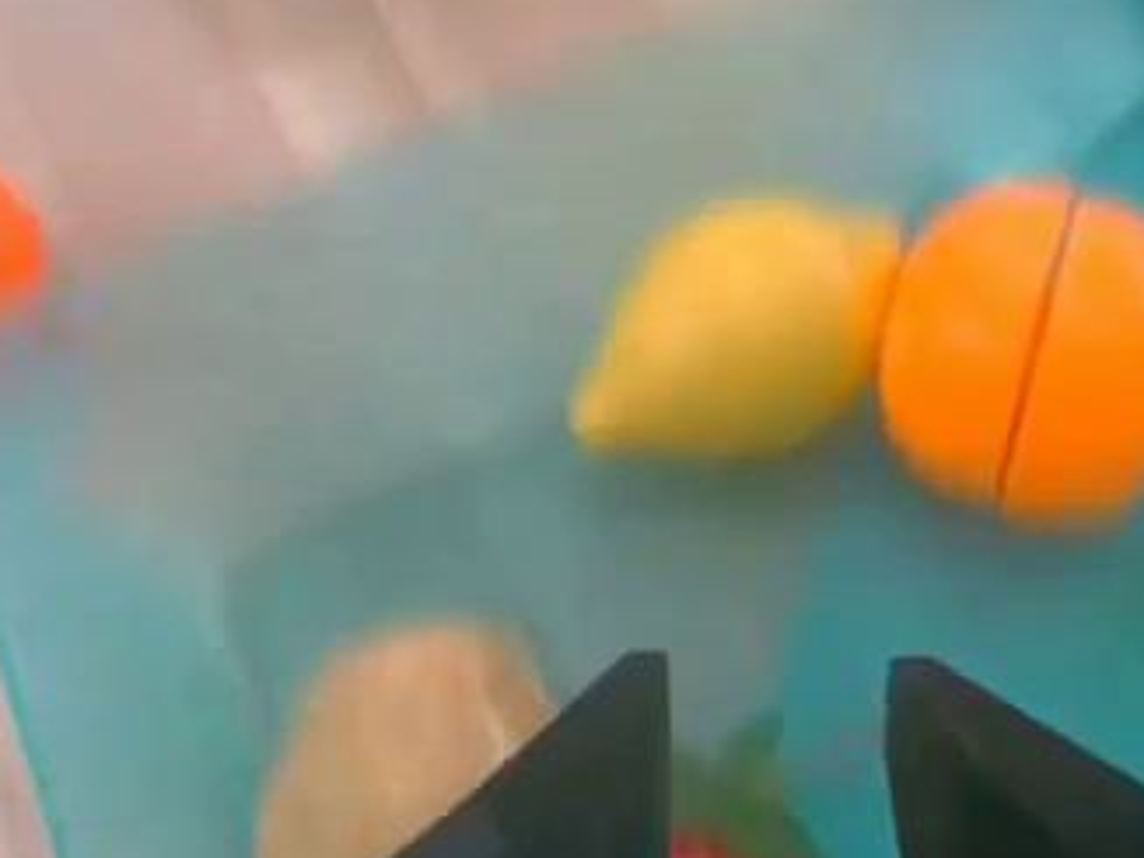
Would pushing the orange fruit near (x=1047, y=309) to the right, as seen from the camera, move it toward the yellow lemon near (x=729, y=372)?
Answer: no
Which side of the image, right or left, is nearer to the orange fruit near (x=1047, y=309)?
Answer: right
